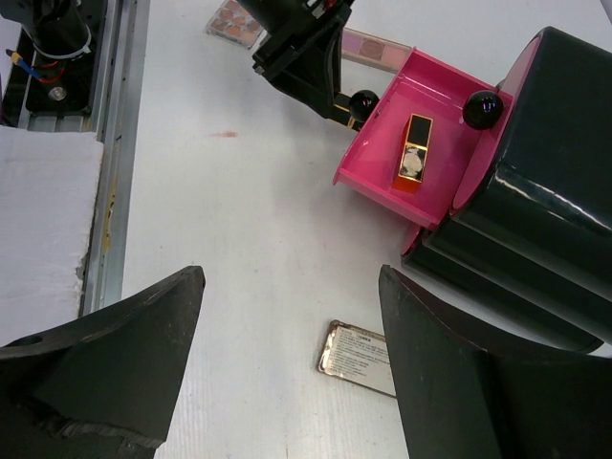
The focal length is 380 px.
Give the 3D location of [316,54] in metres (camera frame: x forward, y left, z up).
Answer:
(0.334, -0.009, 0.162)

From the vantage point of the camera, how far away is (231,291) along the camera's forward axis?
0.381 metres

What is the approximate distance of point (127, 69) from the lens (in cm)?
47.3

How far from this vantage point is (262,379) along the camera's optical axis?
1.162ft

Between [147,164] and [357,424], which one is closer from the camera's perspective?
[357,424]

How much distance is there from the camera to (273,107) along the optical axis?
1.531ft

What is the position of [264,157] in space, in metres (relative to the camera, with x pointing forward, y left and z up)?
(0.440, 0.049, 0.092)

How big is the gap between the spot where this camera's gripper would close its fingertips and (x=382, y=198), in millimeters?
202

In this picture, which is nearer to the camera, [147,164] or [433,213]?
[433,213]

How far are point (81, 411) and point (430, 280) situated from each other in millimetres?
377

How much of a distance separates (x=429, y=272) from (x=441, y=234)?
7.3 centimetres

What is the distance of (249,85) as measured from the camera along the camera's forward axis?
0.475 metres

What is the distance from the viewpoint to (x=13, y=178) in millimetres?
401

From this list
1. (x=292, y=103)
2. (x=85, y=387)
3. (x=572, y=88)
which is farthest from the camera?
(x=292, y=103)

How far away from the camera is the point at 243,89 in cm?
47.2

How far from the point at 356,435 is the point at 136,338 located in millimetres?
311

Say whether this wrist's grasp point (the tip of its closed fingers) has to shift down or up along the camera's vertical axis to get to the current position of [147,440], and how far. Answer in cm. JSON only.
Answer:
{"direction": "down", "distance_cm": 3.8}

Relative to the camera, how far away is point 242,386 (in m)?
0.350

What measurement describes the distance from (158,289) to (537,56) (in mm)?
326

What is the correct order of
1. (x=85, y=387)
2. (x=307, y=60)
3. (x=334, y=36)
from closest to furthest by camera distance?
1. (x=85, y=387)
2. (x=334, y=36)
3. (x=307, y=60)

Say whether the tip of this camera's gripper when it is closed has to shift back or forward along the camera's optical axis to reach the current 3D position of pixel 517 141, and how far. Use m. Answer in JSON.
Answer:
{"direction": "forward", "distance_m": 0.103}

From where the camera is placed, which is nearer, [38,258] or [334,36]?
[334,36]

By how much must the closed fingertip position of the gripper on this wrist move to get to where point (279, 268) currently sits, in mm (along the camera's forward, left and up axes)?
(245, 22, -18)

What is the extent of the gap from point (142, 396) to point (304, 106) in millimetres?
429

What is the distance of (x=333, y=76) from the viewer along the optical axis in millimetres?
384

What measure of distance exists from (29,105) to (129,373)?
1.571ft

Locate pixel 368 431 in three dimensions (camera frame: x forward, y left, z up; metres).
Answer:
(0.347, -0.058, -0.183)
